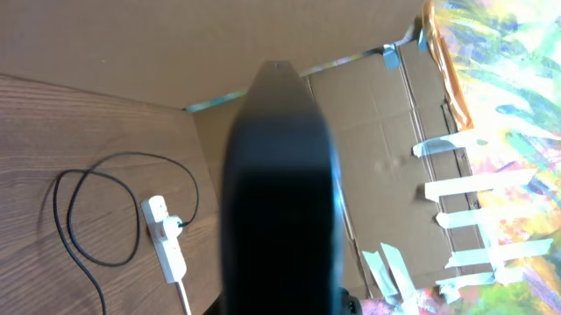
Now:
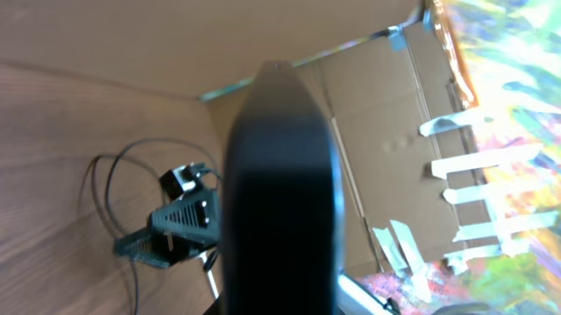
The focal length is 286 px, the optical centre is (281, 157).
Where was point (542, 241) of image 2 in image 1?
[536, 269]
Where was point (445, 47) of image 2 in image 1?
[441, 67]
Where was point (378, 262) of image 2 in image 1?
[367, 287]
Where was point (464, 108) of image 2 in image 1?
[458, 130]
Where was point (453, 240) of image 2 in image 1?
[445, 266]
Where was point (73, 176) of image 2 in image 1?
[28, 194]
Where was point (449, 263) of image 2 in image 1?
[441, 291]
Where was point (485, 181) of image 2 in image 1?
[478, 206]
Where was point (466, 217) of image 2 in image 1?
[459, 242]
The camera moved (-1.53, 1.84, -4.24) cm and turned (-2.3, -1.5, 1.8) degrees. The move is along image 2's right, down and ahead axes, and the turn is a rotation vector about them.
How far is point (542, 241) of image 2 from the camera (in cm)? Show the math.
In image 1: (536, 269)
Lens distortion: small
Without the rotation = (536, 269) rotated by (2.3, 1.5, -1.8) degrees = (549, 250)
Disparity in y = 250 - 241 = 9 px, too small to triangulate
Estimated depth ≈ 93.8 cm
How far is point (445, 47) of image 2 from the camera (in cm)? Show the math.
In image 1: (441, 67)
Lens distortion: small
Without the rotation = (441, 67) rotated by (2.3, 1.5, -1.8) degrees = (450, 47)
Disparity in x = 450 - 445 = 5 px, too small to triangulate
Estimated depth ≈ 92.1 cm
